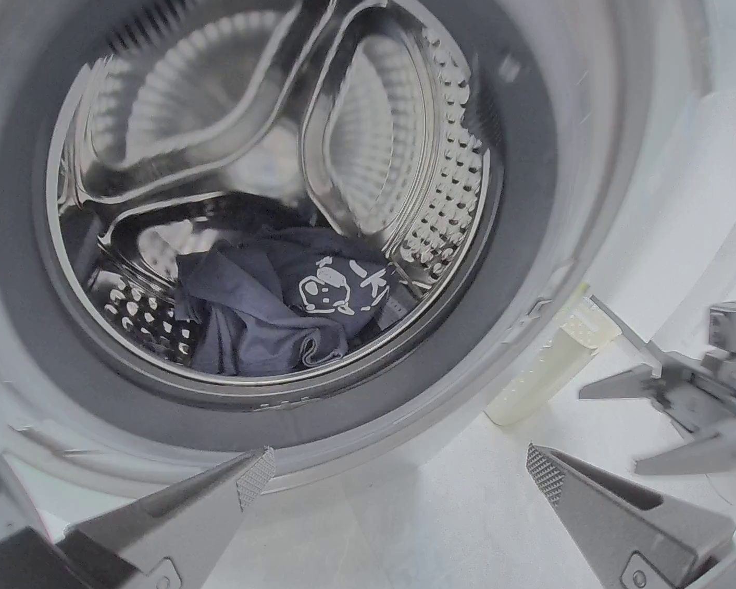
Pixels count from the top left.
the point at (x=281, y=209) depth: 34.9 centimetres.
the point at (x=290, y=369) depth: 28.0 centimetres.
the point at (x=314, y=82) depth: 26.5 centimetres.
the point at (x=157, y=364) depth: 18.1 centimetres.
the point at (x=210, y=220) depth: 32.2 centimetres.
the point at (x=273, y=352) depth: 28.1 centimetres.
